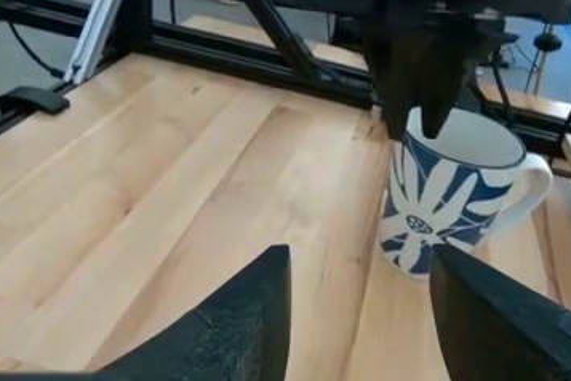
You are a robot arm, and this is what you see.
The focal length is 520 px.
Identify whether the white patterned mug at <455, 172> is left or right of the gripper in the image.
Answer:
Right.
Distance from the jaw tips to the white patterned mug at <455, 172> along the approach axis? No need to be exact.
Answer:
Approx. 20 centimeters.
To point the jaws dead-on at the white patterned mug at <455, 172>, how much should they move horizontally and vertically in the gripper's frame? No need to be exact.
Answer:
Right 7 centimeters and down 5 centimeters.
